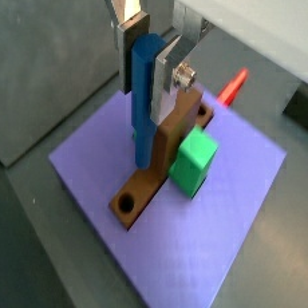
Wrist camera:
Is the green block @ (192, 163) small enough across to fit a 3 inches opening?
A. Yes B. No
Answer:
A
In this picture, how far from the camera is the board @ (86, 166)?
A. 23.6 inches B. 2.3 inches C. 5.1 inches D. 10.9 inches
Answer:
D
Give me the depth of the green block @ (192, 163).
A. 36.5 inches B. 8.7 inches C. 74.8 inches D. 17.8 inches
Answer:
B
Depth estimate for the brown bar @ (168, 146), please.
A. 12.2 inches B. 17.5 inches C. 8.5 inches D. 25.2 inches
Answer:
C
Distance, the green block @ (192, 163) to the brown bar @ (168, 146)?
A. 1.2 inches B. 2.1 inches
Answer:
A
